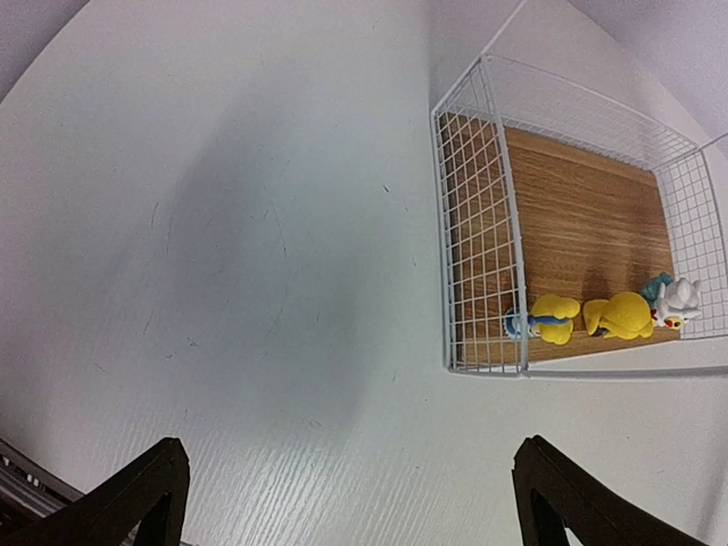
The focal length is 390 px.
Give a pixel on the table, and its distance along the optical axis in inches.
(228, 284), 9.0 inches
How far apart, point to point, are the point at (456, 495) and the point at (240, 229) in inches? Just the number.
9.2
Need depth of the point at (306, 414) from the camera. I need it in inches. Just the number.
8.8
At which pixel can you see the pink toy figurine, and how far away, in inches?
no pink toy figurine in view
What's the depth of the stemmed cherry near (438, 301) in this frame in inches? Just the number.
no stemmed cherry in view
